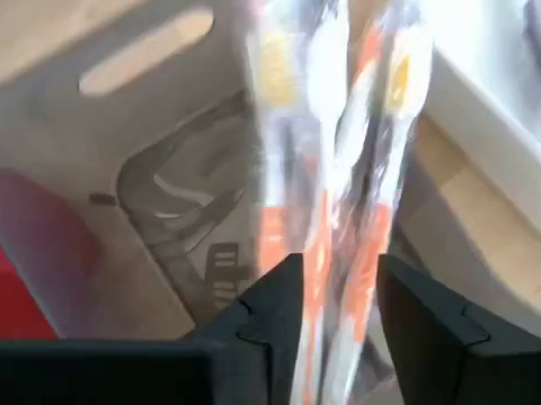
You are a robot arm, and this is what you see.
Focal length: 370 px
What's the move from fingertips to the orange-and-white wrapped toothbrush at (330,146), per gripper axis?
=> left: 0.002 meters / up: 0.032 meters / forward: 0.024 meters
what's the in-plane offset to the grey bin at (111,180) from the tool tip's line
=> left: 0.113 meters / up: 0.003 meters
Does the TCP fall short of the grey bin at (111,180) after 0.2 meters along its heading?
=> no
